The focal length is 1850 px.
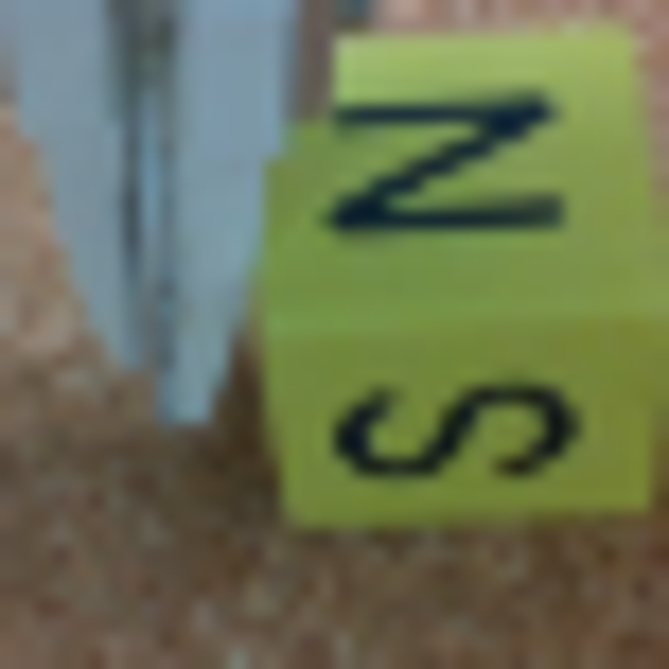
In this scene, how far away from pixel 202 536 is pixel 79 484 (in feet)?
0.048

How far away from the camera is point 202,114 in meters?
0.146

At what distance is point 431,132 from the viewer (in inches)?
6.60

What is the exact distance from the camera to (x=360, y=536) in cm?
18.0

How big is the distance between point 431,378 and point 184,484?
0.112ft

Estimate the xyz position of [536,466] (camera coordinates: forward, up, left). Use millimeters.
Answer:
(173, -12, -19)

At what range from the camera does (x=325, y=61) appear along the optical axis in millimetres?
145

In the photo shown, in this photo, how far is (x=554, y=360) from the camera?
0.161 metres

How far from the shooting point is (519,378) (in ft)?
0.534

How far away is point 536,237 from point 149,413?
0.165 ft

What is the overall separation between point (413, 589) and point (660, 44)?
7.6 centimetres

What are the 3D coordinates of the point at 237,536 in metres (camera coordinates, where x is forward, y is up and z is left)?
(0.181, -0.020, 0.009)

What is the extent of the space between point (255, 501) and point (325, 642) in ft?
0.057

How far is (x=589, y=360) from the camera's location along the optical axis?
16.1 cm

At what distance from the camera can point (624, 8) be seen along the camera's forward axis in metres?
0.221

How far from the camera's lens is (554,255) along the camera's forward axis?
0.159 metres

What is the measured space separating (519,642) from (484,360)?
28 mm

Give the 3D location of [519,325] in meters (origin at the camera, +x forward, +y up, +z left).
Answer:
(0.157, 0.001, -0.015)
